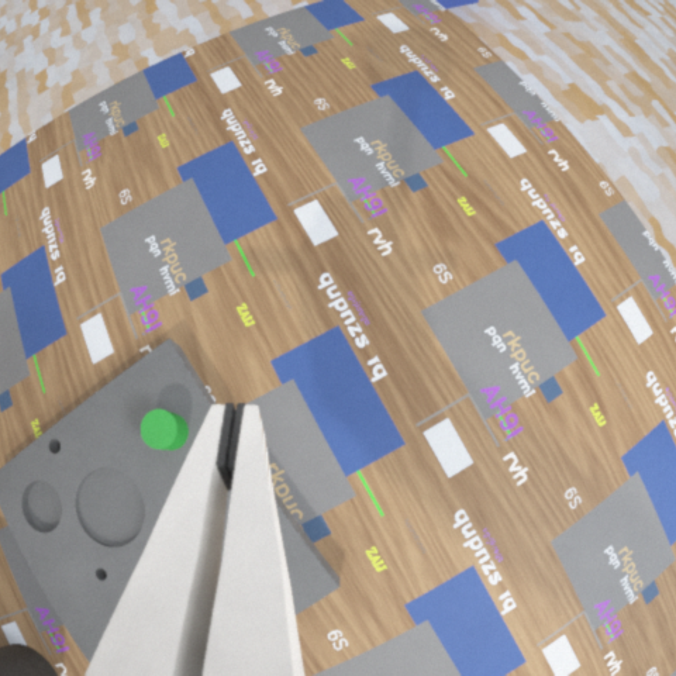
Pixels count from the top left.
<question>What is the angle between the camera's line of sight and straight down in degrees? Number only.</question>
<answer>15</answer>
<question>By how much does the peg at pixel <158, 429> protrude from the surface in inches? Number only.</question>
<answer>0.8</answer>
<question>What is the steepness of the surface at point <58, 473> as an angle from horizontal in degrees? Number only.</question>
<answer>0</answer>
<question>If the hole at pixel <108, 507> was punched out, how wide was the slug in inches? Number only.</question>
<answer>1.9</answer>
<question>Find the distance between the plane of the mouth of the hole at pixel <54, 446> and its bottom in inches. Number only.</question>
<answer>0.4</answer>
